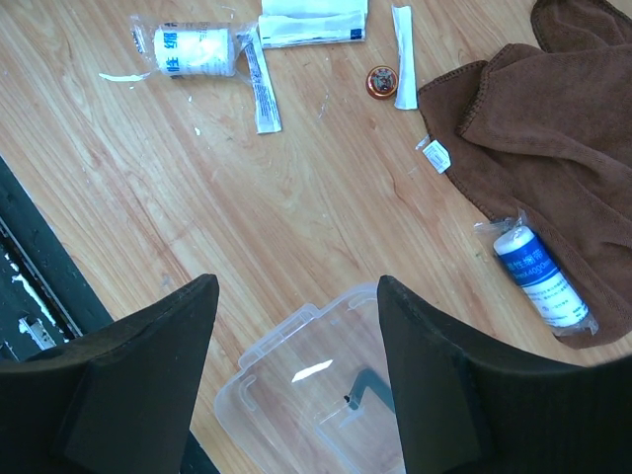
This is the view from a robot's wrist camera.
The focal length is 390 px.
- the small red-and-gold tin physical width: 0.026 metres
